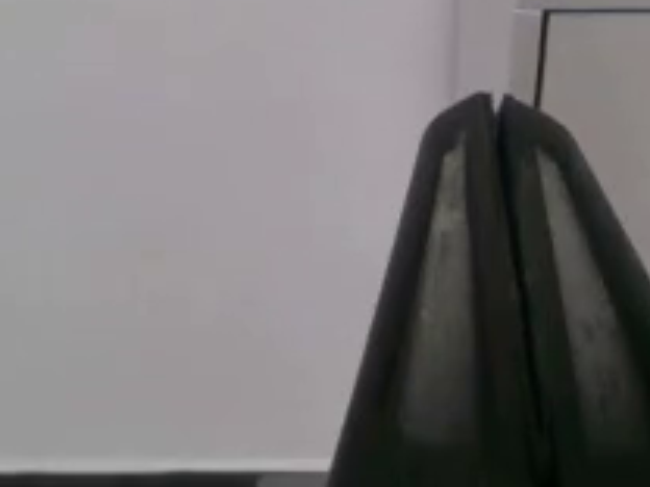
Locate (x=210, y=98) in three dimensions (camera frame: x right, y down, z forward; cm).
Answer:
(-7.2, -9.3, 64.5)

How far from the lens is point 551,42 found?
29.6 centimetres

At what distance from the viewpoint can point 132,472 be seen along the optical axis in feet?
2.985

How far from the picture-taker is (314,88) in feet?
2.091

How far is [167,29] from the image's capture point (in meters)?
0.614

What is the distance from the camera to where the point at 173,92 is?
2.116 ft

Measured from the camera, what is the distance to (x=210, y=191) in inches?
27.40

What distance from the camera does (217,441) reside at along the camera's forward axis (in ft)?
2.921

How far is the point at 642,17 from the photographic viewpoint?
29.0 cm

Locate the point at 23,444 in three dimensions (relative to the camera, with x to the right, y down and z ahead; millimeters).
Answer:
(-255, 170, 898)

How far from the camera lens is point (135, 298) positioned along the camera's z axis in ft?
2.526
